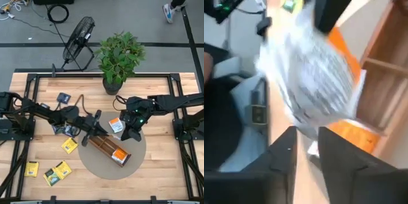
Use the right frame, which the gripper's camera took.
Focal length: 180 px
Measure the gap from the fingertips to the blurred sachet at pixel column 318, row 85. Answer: 3.0 cm
